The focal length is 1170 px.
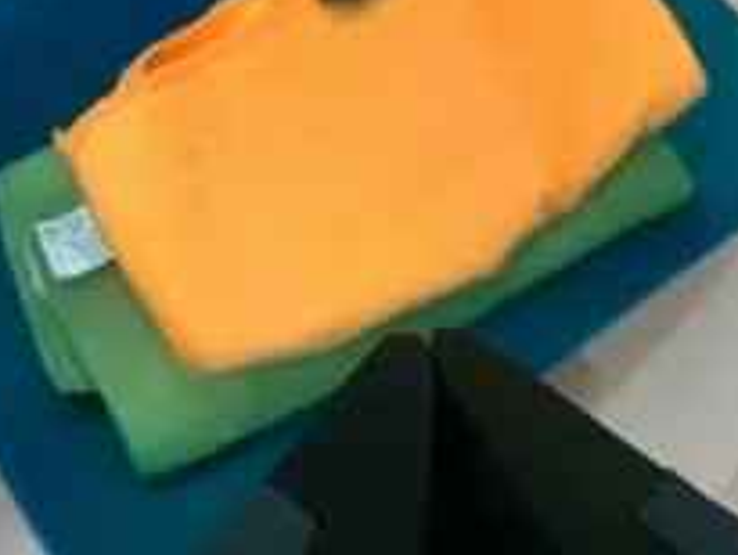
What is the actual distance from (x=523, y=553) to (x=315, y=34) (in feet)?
0.928

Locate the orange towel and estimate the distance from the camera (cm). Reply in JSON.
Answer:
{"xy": [390, 113], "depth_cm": 34.2}

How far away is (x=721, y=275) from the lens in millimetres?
399

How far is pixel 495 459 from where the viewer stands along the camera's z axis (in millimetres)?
81

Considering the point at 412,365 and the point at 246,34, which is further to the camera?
the point at 246,34

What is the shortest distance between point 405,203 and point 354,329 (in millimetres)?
39

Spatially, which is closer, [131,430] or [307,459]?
[307,459]

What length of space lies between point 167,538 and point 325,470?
0.275 m

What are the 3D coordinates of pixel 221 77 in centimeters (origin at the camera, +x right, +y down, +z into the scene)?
(-4.3, -5.8, 33.1)

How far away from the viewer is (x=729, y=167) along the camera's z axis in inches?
14.89

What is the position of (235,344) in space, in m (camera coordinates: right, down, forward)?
(-0.036, 0.017, 0.314)

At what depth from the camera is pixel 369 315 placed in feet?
1.077

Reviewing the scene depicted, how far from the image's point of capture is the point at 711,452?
37.7cm

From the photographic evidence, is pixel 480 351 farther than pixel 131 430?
No

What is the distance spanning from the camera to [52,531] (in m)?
0.328

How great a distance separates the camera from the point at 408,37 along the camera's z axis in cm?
35.0

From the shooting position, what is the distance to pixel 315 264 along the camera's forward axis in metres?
0.324

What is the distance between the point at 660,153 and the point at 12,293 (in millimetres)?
208
